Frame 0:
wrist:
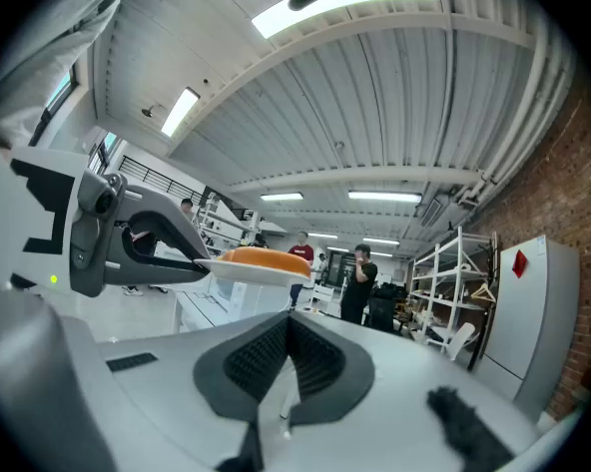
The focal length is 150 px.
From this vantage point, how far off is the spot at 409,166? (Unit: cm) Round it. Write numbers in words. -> one hundred eighty-three centimetres
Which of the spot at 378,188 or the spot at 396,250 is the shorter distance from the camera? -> the spot at 378,188
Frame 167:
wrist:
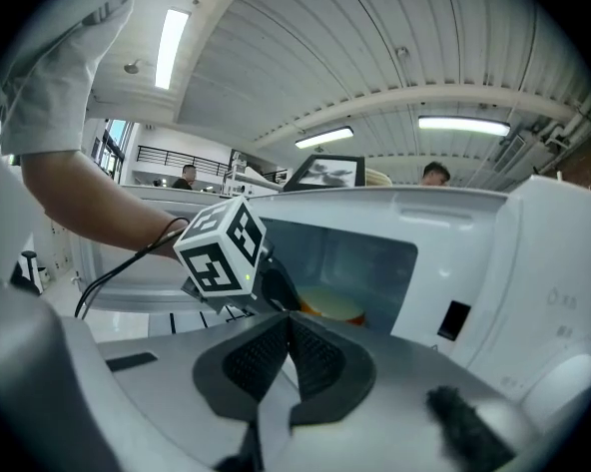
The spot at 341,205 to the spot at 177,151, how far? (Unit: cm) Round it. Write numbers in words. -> nine hundred six centimetres
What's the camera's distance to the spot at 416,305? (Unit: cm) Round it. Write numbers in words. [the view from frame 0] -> two hundred seventy-eight centimetres
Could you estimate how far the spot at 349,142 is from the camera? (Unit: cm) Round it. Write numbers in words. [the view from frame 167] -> two hundred seventy-eight centimetres
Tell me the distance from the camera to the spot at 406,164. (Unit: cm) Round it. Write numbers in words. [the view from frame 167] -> two hundred ninety-two centimetres
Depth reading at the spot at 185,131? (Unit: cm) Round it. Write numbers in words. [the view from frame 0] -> one hundred eighty centimetres
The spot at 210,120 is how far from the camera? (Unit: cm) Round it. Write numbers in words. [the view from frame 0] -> one hundred eighty-one centimetres
